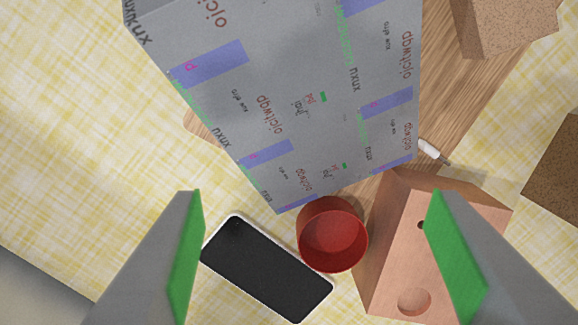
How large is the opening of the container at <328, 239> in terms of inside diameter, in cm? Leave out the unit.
6.5
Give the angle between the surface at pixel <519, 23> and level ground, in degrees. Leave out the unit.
0
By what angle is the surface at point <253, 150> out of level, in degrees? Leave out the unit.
40
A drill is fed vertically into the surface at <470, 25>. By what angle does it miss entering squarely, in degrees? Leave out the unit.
90
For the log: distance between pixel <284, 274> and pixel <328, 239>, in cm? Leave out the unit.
6.0
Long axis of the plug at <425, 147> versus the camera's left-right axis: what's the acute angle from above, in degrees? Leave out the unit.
35
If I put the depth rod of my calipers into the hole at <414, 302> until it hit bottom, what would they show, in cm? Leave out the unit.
0.7
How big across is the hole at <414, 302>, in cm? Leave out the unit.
3.2
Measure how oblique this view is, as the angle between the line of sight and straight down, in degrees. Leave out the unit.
17
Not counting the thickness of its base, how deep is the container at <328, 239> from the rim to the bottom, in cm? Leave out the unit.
3.2
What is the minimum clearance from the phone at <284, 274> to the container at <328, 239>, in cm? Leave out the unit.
1.2
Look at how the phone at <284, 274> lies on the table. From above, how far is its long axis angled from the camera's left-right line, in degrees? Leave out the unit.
40
